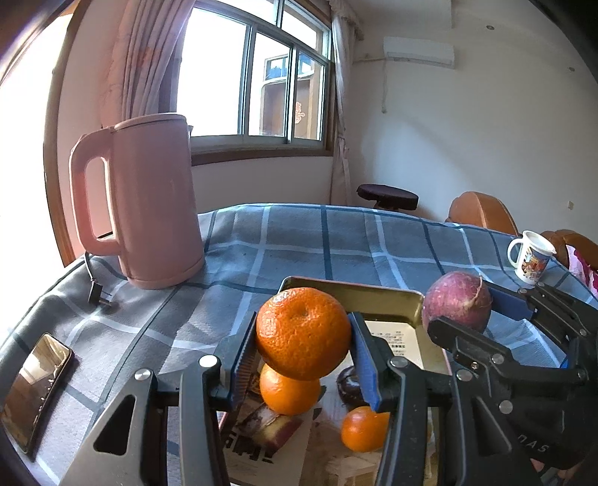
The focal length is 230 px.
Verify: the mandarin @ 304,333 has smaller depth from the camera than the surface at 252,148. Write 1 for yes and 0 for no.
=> 1
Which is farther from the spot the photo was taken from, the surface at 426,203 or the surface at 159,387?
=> The surface at 426,203.
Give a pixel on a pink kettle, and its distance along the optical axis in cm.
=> 150,209, 24 cm
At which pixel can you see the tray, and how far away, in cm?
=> 359,297, 24 cm
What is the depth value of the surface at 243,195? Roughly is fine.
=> 139 cm.
